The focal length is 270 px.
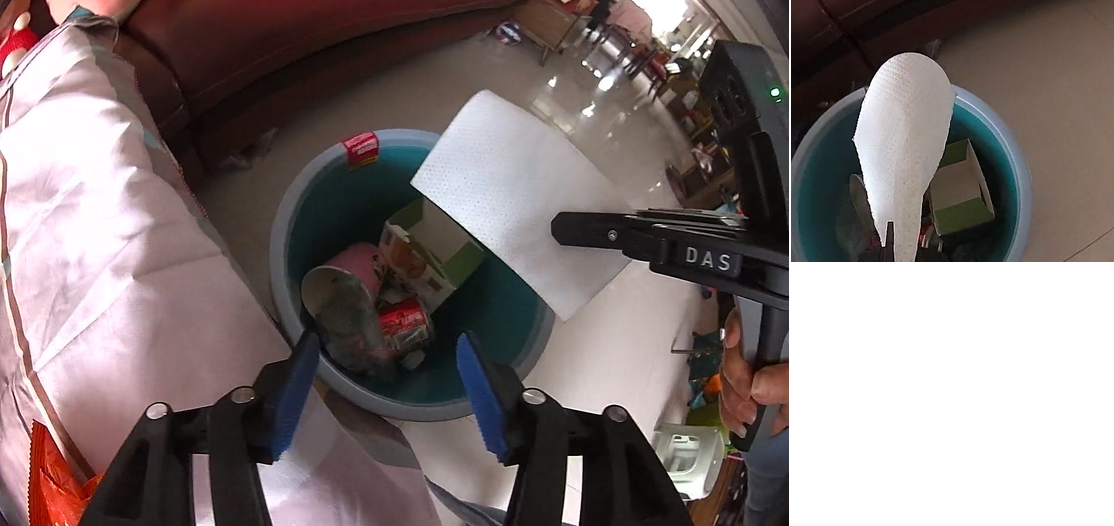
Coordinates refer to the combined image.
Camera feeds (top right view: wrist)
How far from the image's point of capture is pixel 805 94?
604mm

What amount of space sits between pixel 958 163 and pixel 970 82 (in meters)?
0.500

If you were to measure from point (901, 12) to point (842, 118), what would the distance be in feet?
1.252

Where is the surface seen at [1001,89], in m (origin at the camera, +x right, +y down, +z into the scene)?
(0.140, -0.118, 0.734)

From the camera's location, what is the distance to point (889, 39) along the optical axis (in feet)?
1.975

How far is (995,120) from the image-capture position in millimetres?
218

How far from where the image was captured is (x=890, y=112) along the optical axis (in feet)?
0.391

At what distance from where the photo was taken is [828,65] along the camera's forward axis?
1.858 ft

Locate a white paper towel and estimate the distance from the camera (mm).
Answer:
[905,128], 111 mm

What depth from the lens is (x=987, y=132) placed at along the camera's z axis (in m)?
0.235

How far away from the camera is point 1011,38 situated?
0.795 m

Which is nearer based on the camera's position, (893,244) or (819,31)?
(893,244)

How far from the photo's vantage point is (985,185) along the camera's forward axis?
26.5cm

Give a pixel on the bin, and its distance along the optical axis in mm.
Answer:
(1013, 188), 211 mm

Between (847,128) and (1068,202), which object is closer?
(847,128)

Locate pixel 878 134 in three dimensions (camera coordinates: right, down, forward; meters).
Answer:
(-0.035, 0.001, 0.122)

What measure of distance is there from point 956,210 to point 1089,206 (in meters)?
0.486

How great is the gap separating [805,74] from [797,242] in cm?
46.2

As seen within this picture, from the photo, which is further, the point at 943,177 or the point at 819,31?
the point at 819,31
